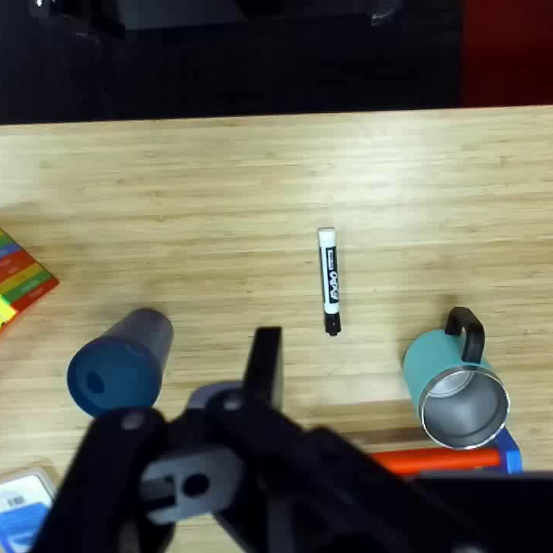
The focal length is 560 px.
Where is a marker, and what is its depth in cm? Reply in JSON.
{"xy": [330, 283], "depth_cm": 62.1}
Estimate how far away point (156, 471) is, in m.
0.106
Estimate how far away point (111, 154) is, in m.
0.580
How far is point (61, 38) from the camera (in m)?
1.320
